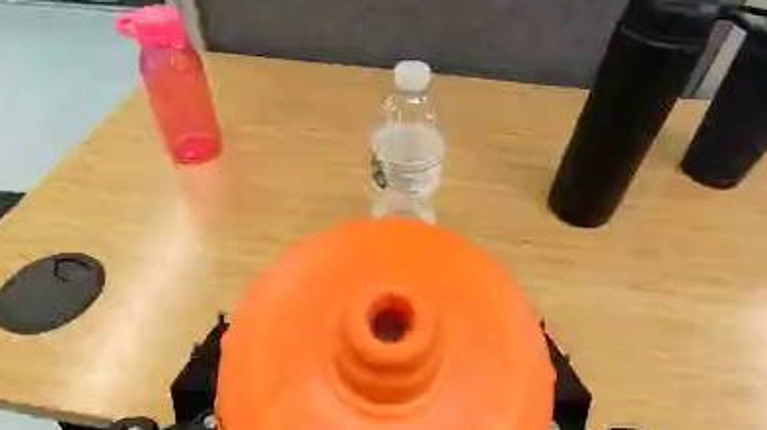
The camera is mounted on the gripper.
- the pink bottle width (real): 6.3 cm.
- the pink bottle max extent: 17.9 cm.
